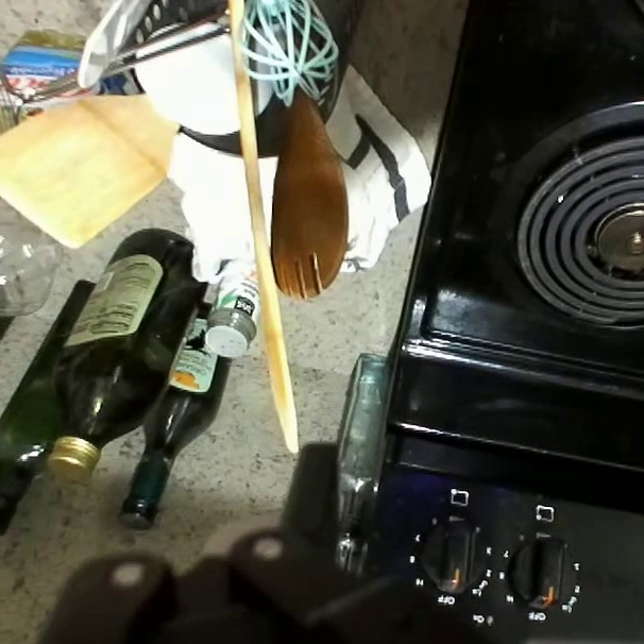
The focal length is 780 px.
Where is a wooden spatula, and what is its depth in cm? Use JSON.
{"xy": [75, 162], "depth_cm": 37.7}
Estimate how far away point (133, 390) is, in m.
0.664
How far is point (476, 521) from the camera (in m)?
0.633
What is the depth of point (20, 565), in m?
0.689
